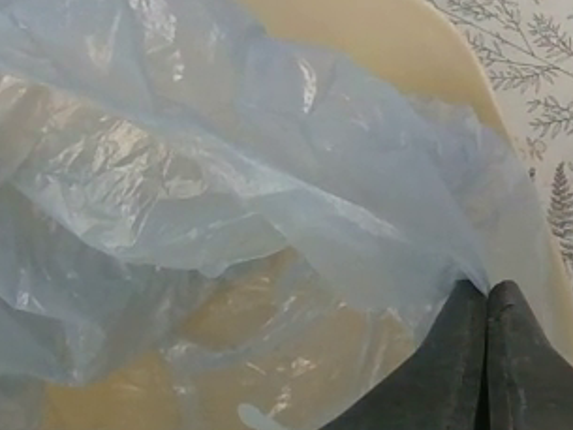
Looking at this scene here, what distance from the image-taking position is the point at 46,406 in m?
0.265

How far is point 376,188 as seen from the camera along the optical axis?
0.158 meters

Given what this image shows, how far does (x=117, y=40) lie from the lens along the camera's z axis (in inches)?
7.17

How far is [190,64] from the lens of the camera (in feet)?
0.578

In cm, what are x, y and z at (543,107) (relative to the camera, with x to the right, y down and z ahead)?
(15.0, -6.3, 45.8)

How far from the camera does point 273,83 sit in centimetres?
17.2

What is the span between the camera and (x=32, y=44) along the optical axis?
0.193 meters

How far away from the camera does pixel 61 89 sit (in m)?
0.195

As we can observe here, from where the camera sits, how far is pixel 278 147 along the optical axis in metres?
0.167

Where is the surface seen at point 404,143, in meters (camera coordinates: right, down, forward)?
(0.024, -0.014, 0.162)

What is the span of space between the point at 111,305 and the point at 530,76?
0.312 meters

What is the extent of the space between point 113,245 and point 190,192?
2.5 centimetres

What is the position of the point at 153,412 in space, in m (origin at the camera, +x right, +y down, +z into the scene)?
(-0.039, 0.060, 0.267)

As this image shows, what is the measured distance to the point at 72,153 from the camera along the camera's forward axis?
0.213m

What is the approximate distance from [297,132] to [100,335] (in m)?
0.106
